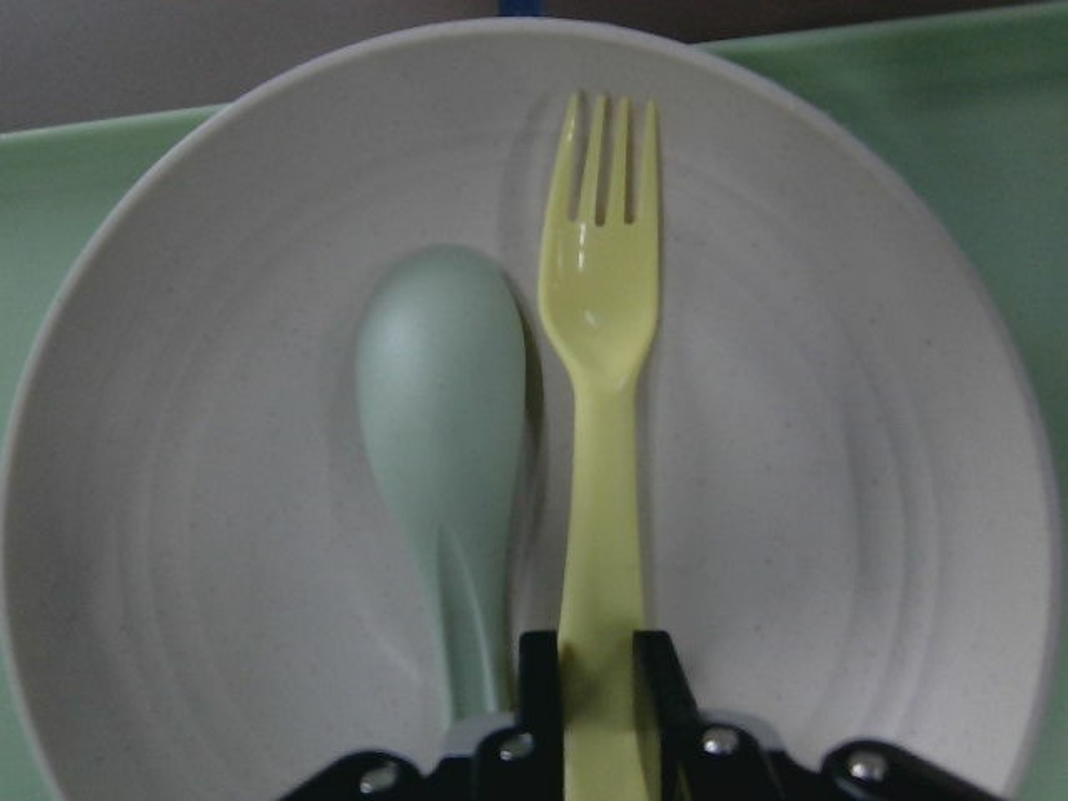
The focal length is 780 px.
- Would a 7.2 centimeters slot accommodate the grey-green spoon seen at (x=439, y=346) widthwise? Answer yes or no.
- Yes
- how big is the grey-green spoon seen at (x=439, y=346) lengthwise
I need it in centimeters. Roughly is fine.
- 9 centimeters
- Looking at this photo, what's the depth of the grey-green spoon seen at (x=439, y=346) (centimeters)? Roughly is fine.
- 15 centimeters
